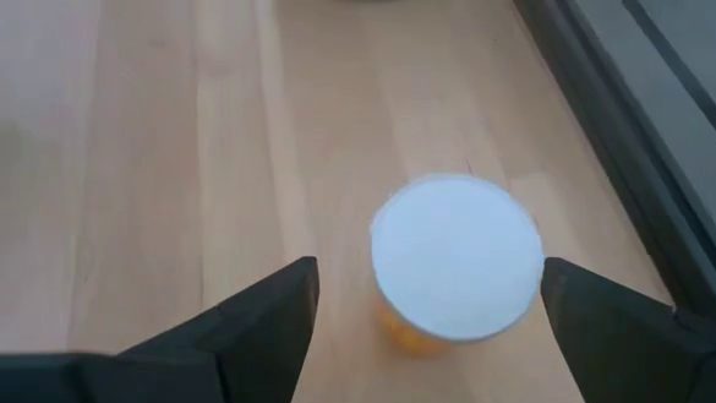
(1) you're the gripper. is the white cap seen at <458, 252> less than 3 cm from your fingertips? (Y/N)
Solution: Y.
